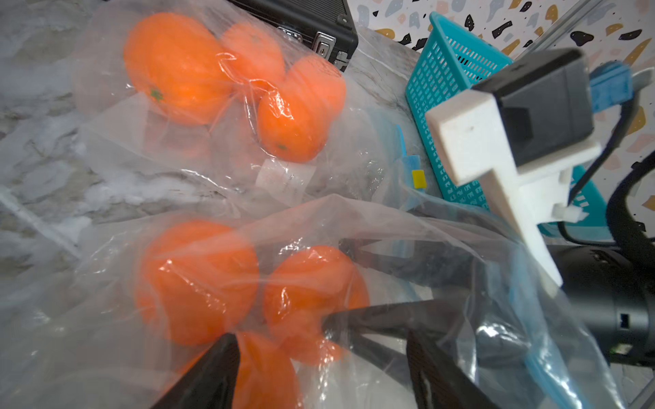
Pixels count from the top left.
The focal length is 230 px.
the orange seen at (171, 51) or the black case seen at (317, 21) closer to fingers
The orange
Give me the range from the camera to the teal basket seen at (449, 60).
31.7 centimeters
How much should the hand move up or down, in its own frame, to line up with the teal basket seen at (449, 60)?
12.1 centimeters up
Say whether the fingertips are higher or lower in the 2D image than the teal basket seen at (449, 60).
Lower
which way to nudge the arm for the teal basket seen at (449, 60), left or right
Right
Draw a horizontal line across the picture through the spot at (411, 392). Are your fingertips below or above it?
Above
